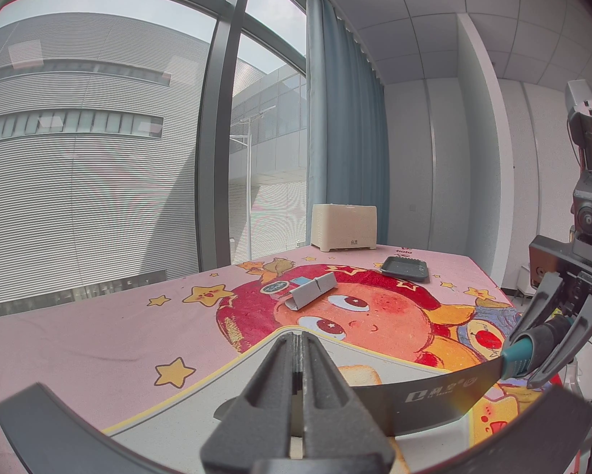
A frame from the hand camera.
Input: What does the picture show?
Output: A robot gripper faces a table with a pink cartoon tablecloth, where another robot arm holds a dark blade over bread on a board, with a cream toaster and large windows behind.
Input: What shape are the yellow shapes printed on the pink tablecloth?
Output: Stars
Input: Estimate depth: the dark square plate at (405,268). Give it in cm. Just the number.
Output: 44.1
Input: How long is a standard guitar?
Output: A standard full-size acoustic guitar is about one metre long.
